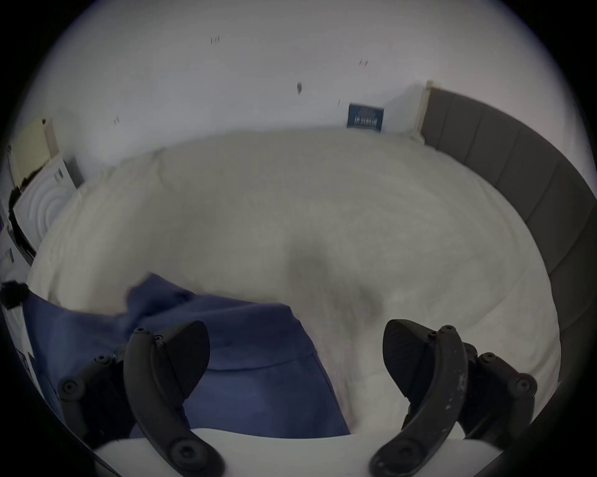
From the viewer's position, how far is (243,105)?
1.935 ft

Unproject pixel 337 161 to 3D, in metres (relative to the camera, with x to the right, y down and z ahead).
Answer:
(0.087, -0.174, 0.366)

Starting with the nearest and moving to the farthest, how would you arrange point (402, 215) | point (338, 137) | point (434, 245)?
point (434, 245) < point (402, 215) < point (338, 137)

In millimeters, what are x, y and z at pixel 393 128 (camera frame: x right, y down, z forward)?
(475, -552, 689)

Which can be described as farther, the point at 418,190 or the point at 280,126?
the point at 280,126

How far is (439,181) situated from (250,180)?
437 millimetres

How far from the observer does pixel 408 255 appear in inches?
7.56

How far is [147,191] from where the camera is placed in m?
0.31

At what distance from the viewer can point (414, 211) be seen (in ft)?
0.81

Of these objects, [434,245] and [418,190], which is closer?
[434,245]

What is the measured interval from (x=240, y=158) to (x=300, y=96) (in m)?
0.48

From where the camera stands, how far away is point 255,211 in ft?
0.81

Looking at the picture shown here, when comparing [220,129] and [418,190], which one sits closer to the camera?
[418,190]

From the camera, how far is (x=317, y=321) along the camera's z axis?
14.8 cm

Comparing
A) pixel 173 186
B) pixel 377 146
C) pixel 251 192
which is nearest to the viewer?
pixel 251 192

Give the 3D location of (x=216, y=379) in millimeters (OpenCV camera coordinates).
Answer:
(-64, 110, 100)

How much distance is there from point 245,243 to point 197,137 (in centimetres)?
74.3

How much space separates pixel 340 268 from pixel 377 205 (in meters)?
0.14

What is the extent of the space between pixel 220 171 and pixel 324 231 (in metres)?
0.28

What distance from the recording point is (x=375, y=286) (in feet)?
0.55

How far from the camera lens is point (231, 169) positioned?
346 mm

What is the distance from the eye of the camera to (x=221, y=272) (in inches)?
7.06

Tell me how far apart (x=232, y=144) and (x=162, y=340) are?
1.879 ft
